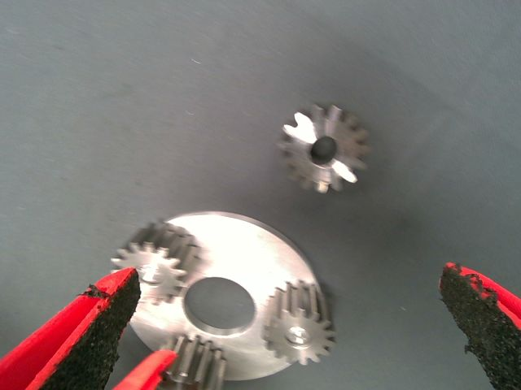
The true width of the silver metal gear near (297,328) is 1.5 inches.
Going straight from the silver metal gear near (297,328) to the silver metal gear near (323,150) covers 4.1 inches.
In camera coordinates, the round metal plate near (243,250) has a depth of 7.4 inches.
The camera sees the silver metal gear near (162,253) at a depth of 6.8 inches.
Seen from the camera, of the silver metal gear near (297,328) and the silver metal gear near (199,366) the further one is the silver metal gear near (199,366).
